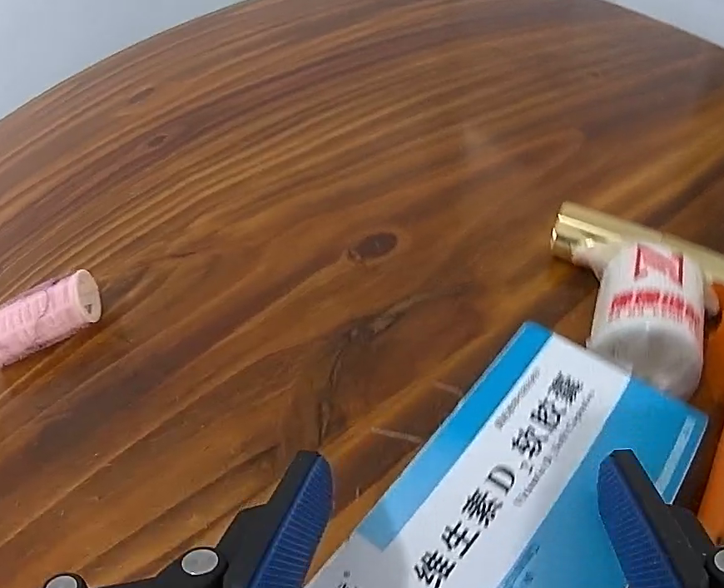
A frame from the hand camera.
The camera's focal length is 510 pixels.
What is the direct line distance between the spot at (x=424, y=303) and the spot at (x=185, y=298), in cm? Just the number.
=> 10.4
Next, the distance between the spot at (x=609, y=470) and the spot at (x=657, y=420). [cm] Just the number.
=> 3.5
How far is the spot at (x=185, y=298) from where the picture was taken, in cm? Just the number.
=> 21.5
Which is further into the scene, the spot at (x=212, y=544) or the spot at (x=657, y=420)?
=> spot at (x=212, y=544)
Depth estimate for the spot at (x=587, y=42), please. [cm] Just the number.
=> 36.6
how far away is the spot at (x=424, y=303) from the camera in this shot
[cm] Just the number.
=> 19.3
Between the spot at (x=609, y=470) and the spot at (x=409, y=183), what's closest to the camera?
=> spot at (x=609, y=470)
